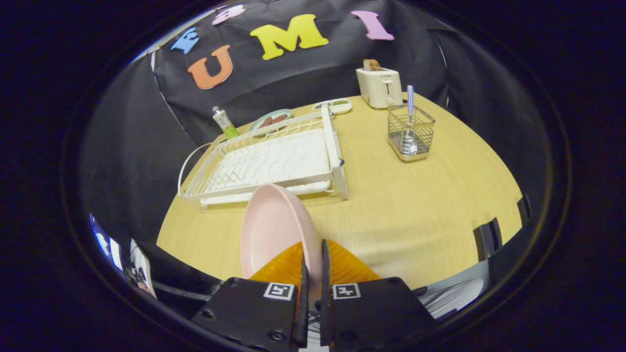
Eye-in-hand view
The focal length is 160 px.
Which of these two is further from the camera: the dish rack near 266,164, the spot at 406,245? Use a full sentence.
Comparing how far the dish rack near 266,164 and the spot at 406,245 are from the camera, the farther is the dish rack near 266,164.
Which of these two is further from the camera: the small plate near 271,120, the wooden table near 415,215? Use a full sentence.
Comparing how far the small plate near 271,120 and the wooden table near 415,215 are from the camera, the farther is the small plate.
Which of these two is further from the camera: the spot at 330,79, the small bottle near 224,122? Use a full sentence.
Comparing how far the spot at 330,79 and the small bottle near 224,122 are from the camera, the farther is the spot at 330,79.
